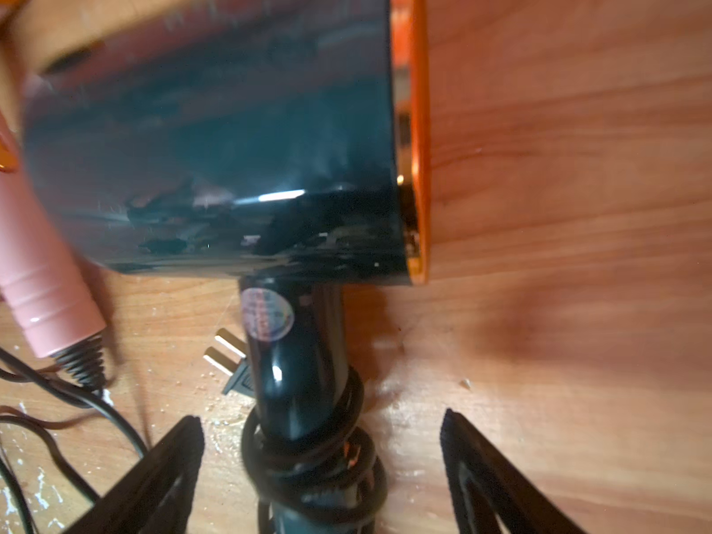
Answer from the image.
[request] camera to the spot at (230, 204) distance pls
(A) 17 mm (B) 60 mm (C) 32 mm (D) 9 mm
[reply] B
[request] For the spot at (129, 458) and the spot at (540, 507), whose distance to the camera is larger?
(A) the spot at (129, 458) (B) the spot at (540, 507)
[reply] A
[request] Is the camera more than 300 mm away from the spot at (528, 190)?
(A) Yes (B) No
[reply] B
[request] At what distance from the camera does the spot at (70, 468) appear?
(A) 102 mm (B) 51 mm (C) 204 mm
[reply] C
